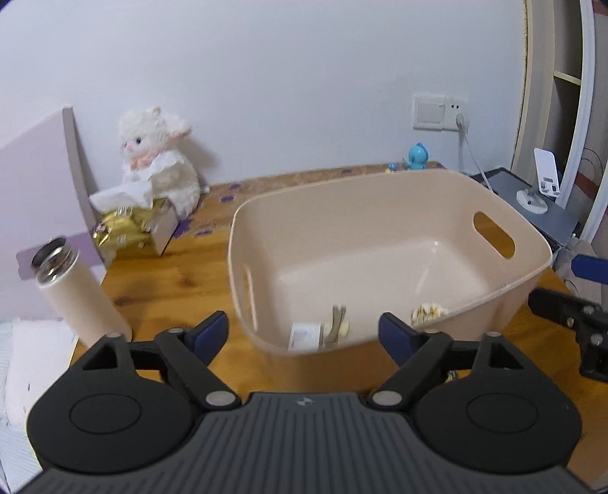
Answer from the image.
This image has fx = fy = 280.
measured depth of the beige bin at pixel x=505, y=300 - 7 inches.
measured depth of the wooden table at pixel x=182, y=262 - 17 inches.
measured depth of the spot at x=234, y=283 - 8 inches.
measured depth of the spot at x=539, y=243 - 9 inches.
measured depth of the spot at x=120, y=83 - 17 inches.
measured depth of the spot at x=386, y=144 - 25 inches.
